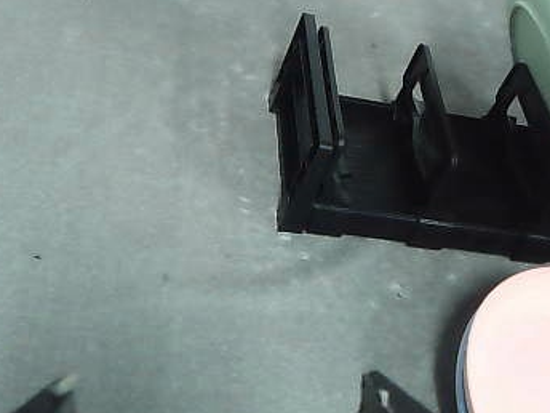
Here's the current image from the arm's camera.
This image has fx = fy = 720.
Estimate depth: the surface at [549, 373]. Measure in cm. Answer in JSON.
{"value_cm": 43.9}
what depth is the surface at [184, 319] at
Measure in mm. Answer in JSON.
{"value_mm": 395}
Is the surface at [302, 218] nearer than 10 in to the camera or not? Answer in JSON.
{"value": false}
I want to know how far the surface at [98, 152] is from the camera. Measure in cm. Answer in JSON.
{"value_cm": 45.1}
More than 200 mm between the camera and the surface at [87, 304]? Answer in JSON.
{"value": true}
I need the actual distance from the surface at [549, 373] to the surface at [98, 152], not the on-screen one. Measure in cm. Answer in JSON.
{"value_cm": 30.2}
